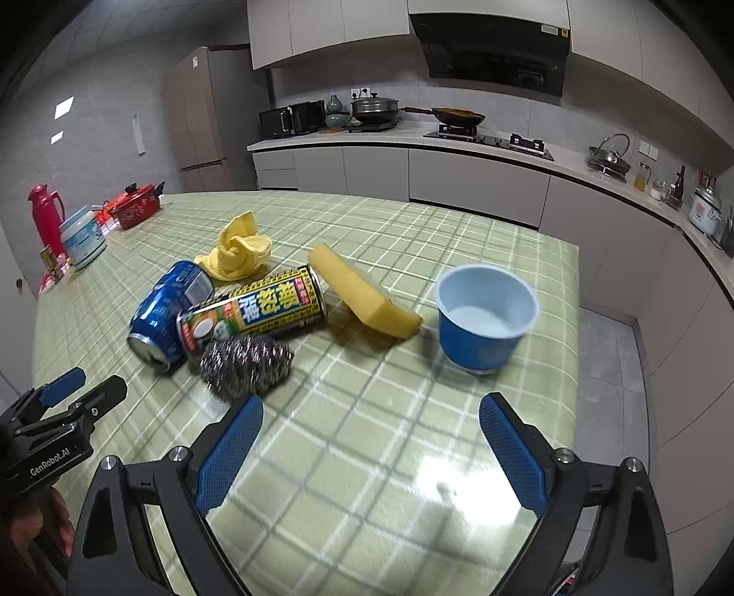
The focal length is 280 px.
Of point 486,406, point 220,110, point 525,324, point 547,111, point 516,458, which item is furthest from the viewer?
point 220,110

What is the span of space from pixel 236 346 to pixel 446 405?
0.519 feet

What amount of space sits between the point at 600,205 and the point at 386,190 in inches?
48.83

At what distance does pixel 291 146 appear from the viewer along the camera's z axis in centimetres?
165.9

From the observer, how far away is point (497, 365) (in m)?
0.203

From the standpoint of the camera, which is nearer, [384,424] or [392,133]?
[384,424]

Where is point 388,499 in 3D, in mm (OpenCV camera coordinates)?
(11, 112, 146)

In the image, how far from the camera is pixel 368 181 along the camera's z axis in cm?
159.4

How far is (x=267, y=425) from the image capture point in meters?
0.187

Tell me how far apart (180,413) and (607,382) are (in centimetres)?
164.6

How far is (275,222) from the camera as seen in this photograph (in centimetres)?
43.6

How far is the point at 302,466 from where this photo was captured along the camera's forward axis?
164mm

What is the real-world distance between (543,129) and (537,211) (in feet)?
2.269

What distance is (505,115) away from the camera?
4.350 feet

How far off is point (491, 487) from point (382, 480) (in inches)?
2.78

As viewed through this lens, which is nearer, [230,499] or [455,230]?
[230,499]

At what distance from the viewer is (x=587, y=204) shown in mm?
1027

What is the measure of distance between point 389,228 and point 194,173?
2521 millimetres

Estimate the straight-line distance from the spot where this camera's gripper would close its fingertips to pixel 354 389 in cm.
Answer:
8.1

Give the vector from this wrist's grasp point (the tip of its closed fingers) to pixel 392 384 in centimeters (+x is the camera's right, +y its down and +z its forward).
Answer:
(1.6, 1.5, 7.9)

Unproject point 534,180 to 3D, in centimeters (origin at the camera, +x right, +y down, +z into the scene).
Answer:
(82.5, -67.9, 111.4)

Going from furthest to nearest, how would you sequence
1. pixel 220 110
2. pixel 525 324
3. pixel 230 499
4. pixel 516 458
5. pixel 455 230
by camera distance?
pixel 220 110
pixel 455 230
pixel 525 324
pixel 230 499
pixel 516 458

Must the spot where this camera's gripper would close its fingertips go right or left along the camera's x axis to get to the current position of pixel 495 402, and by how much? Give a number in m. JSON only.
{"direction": "right", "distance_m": 0.049}

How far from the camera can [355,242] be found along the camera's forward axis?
36.3 cm

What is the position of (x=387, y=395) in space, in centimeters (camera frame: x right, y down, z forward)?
(1.3, 5.8, 20.1)

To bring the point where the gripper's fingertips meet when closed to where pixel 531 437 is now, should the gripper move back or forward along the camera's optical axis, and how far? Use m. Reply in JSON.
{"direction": "back", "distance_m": 0.052}

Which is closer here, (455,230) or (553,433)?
(553,433)
